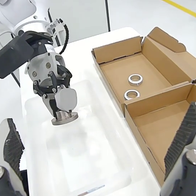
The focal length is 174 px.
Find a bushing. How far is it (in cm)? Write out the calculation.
Location: (64, 117)
Endpoints: (51, 120), (77, 113)
Span in the image = √((77 - 51)² + (120 - 113)²) = 27 px
Physical span ≈ 5.5 cm
Distance = focal length · physical span / span in the image = 174 · 5.5 / 27 = 35.4 cm
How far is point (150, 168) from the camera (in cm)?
41.2
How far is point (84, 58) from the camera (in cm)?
75.0
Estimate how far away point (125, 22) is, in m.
2.390
